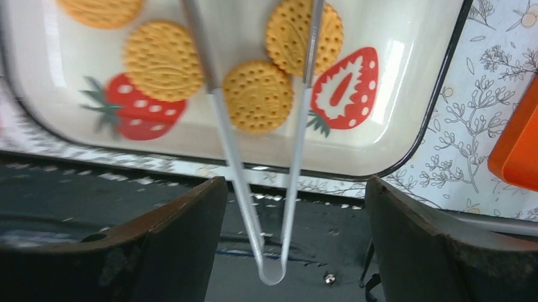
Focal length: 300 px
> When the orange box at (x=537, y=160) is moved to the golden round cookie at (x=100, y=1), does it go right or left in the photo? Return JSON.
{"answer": "left"}
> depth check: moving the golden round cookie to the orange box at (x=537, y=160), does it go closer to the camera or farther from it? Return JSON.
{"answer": "farther"}
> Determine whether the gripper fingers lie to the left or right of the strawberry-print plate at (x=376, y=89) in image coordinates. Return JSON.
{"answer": "left"}
